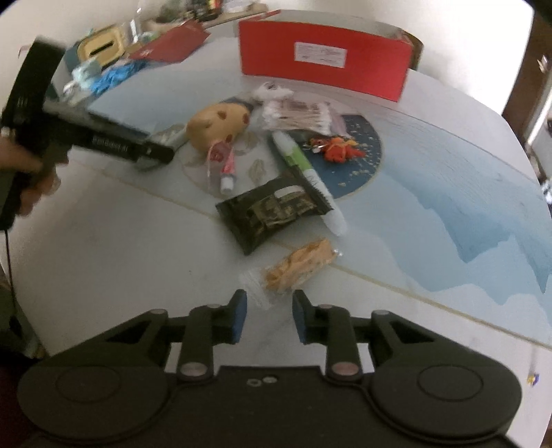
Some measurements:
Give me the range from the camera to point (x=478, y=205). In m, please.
0.220
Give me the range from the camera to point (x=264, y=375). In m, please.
0.056
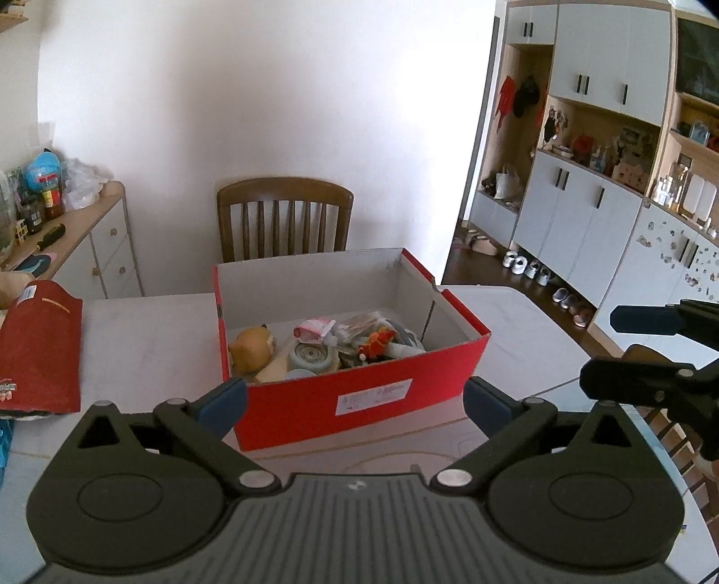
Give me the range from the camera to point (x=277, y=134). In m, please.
0.966
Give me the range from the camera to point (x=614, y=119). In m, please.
1.603
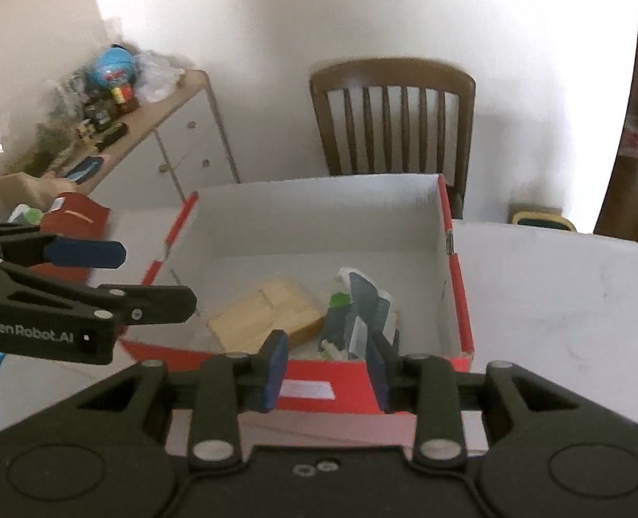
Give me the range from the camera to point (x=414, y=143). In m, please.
1.055
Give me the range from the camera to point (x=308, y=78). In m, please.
1.021
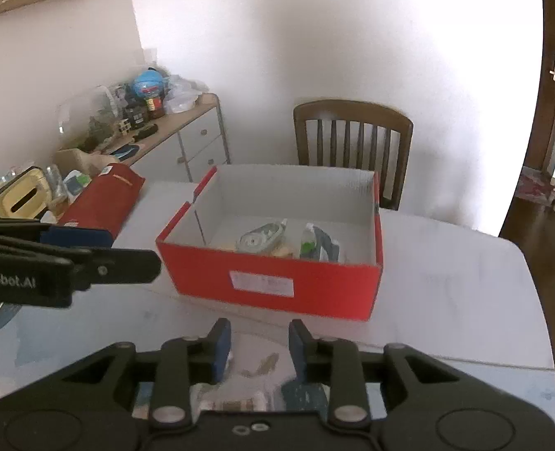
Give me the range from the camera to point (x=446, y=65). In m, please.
0.844
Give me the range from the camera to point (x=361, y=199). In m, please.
0.497
